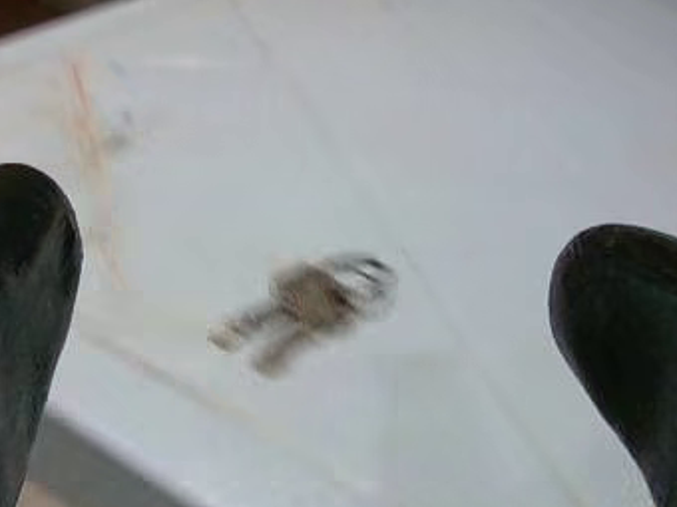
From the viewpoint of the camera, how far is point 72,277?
0.332 ft

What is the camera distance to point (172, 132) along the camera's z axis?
1.177 feet

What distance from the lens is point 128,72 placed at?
39.8 centimetres

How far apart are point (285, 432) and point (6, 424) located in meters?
0.161

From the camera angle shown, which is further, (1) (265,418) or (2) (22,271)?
(1) (265,418)

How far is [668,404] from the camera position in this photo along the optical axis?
3.40 inches

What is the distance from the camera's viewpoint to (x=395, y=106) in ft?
1.362

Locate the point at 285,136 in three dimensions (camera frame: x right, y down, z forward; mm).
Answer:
(-25, -55, 372)

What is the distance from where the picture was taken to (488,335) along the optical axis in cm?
28.2

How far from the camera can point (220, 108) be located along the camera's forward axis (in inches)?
15.16

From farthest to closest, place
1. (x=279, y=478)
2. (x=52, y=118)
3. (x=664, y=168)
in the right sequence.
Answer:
(x=664, y=168)
(x=52, y=118)
(x=279, y=478)

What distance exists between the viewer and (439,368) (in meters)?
0.265

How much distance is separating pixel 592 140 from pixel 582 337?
1.115 ft

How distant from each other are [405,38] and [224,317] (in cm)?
28.7

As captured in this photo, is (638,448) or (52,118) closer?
(638,448)

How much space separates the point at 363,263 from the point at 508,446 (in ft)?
0.291

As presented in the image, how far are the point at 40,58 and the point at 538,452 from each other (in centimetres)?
30.6

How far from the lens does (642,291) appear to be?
90mm

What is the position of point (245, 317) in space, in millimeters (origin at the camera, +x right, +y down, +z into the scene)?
(-32, 21, 269)

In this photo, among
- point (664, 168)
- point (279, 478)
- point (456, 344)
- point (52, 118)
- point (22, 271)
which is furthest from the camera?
point (664, 168)

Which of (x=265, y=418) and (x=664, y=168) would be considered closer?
(x=265, y=418)

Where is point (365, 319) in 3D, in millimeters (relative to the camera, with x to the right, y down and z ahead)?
(8, 22, 278)

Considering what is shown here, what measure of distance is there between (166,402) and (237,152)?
148mm
